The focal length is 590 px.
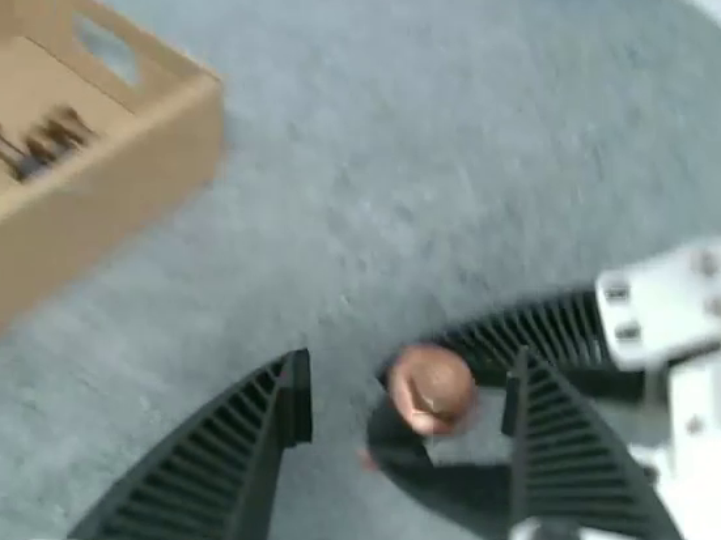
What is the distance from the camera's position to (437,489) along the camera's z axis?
0.147 metres

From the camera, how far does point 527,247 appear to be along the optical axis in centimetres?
37.2

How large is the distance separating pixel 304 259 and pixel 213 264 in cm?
5.0

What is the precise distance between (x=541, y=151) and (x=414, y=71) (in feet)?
0.375

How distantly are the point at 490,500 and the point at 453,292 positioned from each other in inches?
8.08

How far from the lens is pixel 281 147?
14.98 inches

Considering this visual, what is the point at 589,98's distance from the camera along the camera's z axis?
1.571 ft

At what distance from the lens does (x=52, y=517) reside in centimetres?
23.5

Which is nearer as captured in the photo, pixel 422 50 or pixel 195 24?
pixel 195 24

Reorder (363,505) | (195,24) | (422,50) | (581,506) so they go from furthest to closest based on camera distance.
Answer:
(422,50) > (195,24) > (363,505) > (581,506)

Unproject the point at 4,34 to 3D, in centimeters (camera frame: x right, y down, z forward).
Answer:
(-23.3, -15.4, 38.2)

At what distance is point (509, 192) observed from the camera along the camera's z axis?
39.7 centimetres

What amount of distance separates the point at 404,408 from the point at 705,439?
6.0 cm

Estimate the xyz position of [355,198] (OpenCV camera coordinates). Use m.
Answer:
(-0.003, -0.045, 0.367)

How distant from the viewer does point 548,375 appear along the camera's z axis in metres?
0.109

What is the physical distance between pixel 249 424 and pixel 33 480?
186mm

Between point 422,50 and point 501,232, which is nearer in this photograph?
point 501,232

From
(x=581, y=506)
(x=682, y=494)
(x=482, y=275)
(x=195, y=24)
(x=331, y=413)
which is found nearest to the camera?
(x=581, y=506)

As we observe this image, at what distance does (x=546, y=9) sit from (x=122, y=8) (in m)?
0.368

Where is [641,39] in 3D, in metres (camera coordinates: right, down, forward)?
(0.258, -0.211, 0.549)

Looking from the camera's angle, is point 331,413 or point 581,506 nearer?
point 581,506

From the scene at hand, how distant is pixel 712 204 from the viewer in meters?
0.431

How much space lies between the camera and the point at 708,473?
111 millimetres
